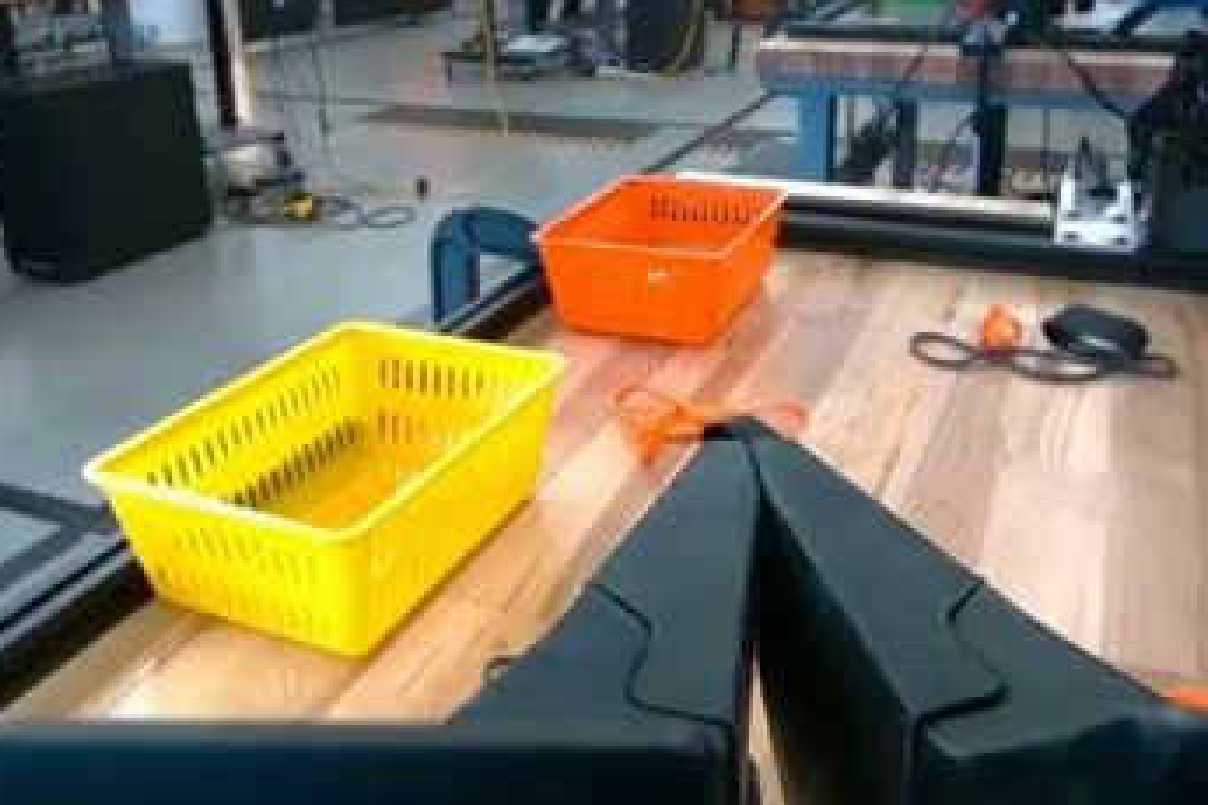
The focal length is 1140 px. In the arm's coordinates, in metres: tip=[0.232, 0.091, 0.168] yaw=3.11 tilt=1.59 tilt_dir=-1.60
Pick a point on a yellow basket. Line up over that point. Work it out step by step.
Yellow basket: pixel (316, 488)
Going straight down, the gripper lands: below the image
Error right in the image ≈ -0.158 m
Error up in the image ≈ 0.325 m
Image right, in the arm's axes = (cos(yaw), sin(yaw)) = (cos(3.11), sin(3.11)) = (-1.000, 0.032)
Image up, in the arm's axes = (-sin(yaw), cos(yaw)) = (-0.032, -1.000)
Move = error right × image right + error up × image up = -0.158 × (-1.000, 0.032) + 0.325 × (-0.032, -1.000) = (0.148, -0.330) m
New position = tip + move = (0.232, 0.091) + (0.148, -0.330) = (0.380, -0.239) m
Length of the move = √(0.148² + (-0.330)²) = 0.362 m
Lined up before moving (within 0.02 m)? 0.362 ≥ 0.02, so no
